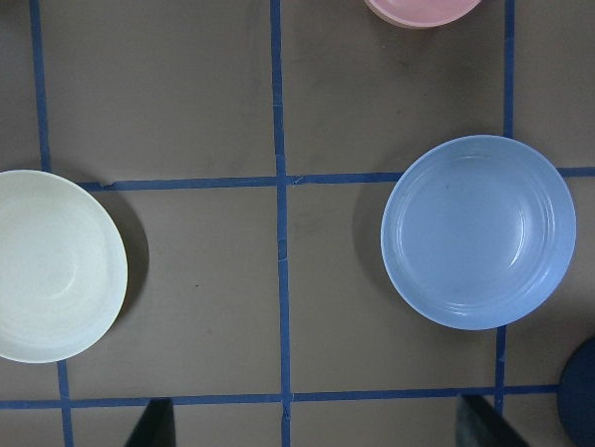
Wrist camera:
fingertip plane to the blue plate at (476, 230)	34 centimeters.
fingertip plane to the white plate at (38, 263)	34 centimeters.
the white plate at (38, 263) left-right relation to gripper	Left.
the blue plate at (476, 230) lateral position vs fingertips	Right 20 centimeters.
